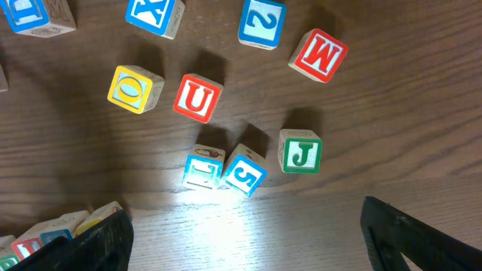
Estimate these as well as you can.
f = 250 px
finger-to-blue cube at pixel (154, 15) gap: 155 millimeters
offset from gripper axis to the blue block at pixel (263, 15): Right by 17 millimeters and up by 76 millimeters
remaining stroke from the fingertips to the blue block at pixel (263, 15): 120 millimeters
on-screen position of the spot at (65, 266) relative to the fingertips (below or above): Below
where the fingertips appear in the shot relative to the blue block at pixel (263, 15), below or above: Below
